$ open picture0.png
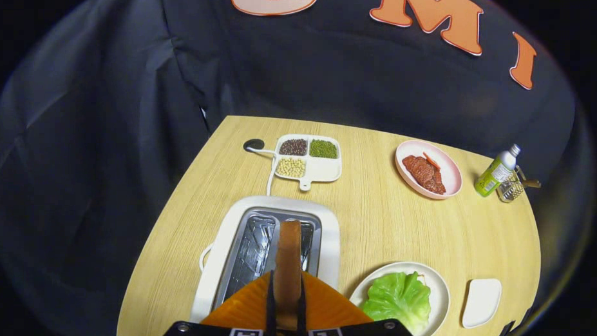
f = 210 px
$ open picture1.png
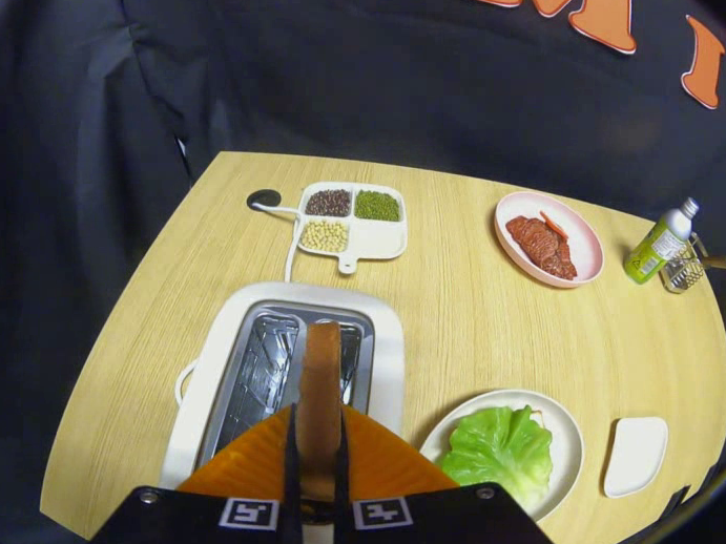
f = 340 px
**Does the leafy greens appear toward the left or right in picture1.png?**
right

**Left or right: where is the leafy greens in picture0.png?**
right

